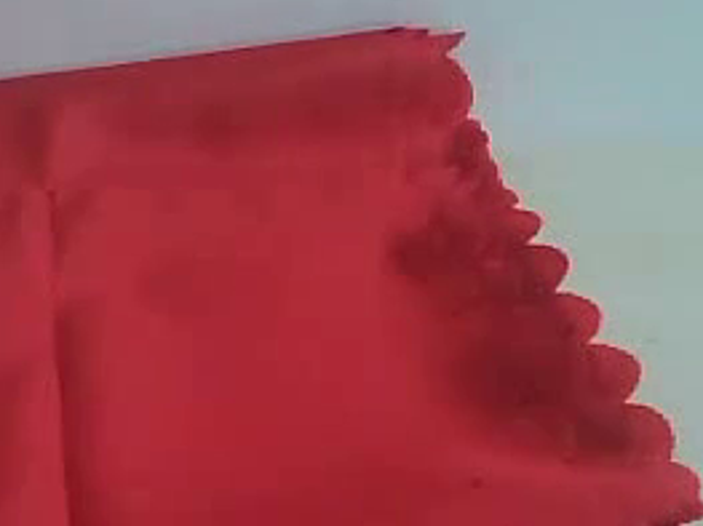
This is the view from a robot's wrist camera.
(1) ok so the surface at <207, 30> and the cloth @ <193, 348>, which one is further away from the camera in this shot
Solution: the surface at <207, 30>
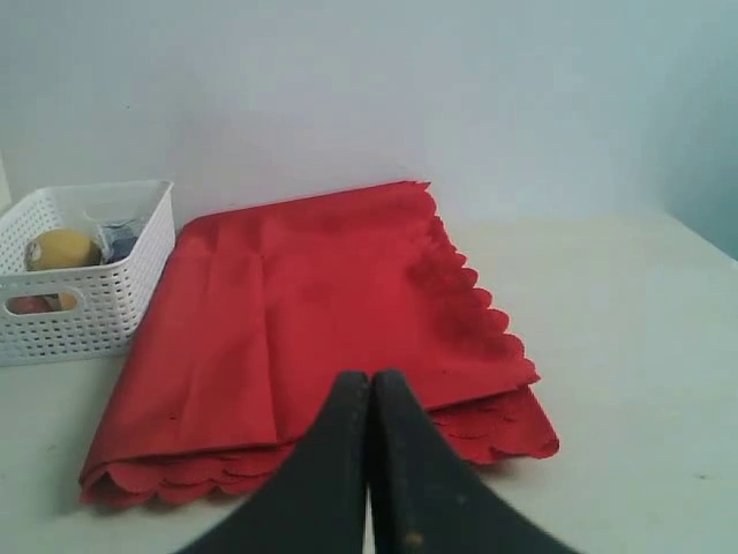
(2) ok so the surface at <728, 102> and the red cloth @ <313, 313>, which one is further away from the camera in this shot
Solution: the surface at <728, 102>
